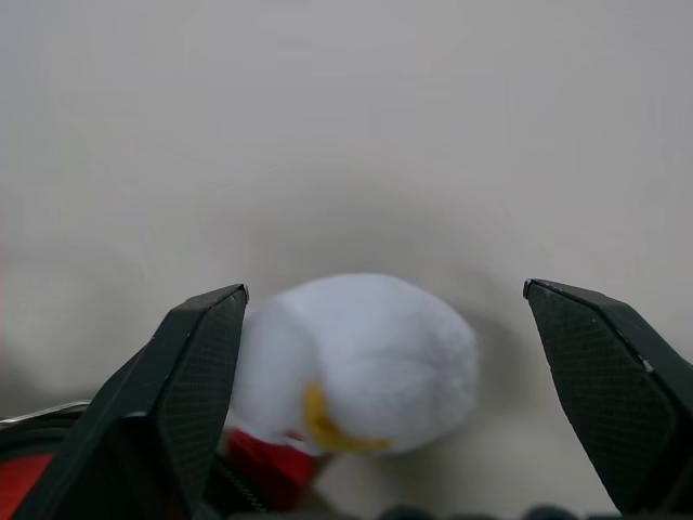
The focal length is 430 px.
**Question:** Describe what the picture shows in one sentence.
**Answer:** Two black gripper fingers are spread apart in front of a blurry white plush-like object with yellow and red parts, against a plain pale surface.

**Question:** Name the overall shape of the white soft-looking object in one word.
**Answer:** Round

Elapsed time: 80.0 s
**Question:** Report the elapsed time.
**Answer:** 80.0 seconds

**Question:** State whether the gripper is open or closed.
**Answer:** The gripper is open.

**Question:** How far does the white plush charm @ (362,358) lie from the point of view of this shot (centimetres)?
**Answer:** The camera is separated from the white plush charm @ (362,358) by 9.9 cm.

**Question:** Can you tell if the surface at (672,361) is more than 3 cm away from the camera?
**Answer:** yes

